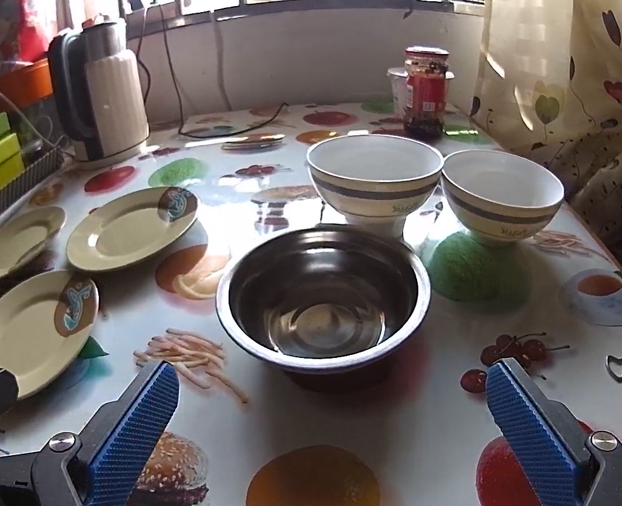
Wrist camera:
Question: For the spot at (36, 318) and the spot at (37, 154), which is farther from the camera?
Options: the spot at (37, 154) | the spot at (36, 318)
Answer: the spot at (37, 154)

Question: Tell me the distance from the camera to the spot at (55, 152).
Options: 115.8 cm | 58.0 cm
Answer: 58.0 cm

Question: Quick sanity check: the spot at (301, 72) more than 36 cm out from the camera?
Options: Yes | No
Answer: Yes

